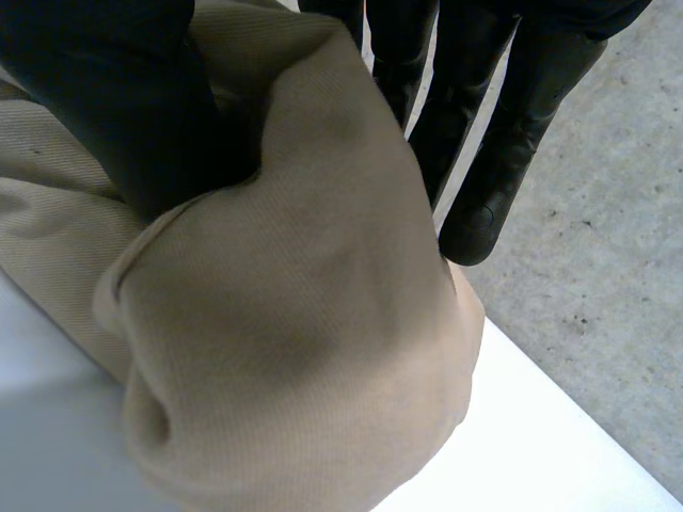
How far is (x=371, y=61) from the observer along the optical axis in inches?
26.07

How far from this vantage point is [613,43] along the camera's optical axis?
1.655ft

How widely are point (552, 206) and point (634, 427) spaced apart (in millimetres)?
269

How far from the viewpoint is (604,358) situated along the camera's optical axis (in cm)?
48.7

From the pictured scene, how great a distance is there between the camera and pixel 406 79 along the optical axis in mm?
133

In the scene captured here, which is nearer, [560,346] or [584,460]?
[584,460]

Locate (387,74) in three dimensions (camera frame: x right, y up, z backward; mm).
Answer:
(16, 56, -132)

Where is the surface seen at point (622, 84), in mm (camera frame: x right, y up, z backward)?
(340, 200, -496)

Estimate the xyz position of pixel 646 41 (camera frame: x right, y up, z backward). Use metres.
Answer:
(0.361, 0.248, -0.488)

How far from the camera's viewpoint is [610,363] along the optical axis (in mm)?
484

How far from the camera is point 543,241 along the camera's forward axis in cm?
52.7

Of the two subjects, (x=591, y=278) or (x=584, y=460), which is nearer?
(x=584, y=460)

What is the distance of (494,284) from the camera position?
0.552m

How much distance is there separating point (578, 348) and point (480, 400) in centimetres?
29.9

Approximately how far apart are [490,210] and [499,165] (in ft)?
0.041

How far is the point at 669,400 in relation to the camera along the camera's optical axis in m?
0.455

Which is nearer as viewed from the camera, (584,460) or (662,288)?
(584,460)

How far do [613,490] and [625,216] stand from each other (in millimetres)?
310

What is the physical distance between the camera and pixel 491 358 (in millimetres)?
383

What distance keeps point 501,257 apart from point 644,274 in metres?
0.156

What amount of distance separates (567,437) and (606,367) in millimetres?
189
